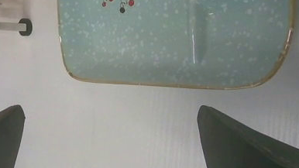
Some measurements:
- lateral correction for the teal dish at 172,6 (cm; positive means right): +5.2
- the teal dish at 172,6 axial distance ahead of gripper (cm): 12.5
